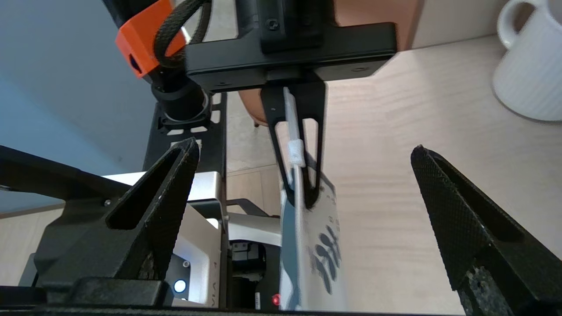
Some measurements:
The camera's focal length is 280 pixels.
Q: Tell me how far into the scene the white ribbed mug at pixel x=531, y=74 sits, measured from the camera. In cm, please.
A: 26.7
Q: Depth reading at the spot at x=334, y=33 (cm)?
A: 14.7
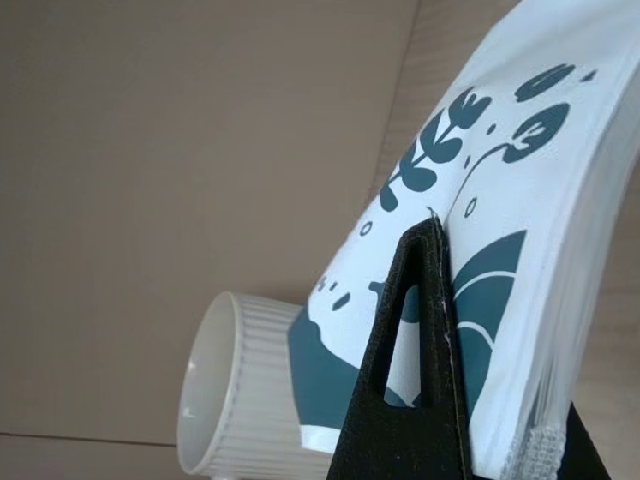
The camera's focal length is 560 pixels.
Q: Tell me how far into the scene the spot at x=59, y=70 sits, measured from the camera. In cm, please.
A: 33.6
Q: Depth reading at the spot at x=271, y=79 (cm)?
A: 37.7
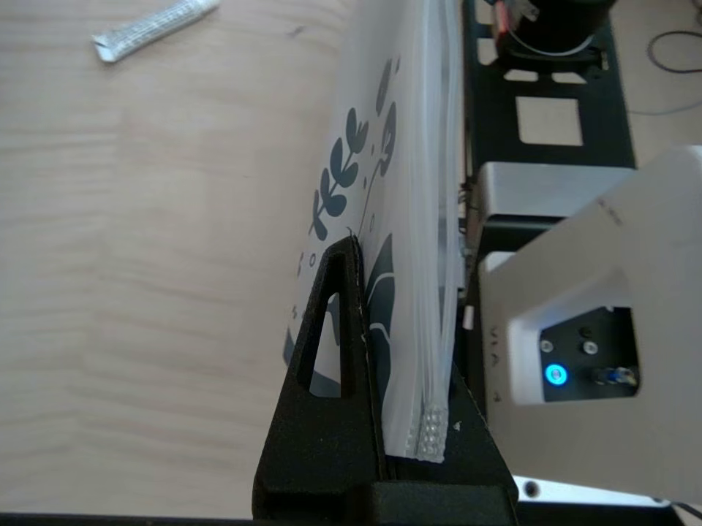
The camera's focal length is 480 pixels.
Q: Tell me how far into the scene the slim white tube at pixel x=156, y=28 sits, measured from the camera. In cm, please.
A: 25.6
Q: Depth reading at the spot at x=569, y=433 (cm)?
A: 27.4
